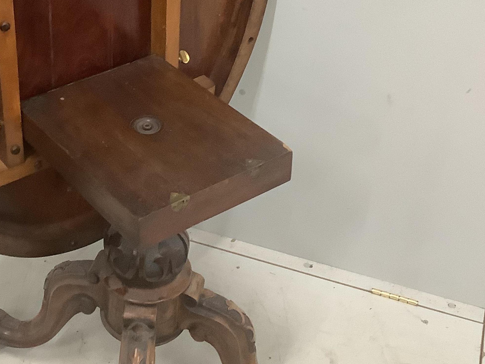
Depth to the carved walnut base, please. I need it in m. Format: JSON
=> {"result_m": 2.40}
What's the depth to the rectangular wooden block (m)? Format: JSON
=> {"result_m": 2.19}
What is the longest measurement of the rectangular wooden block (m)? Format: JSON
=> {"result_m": 0.44}
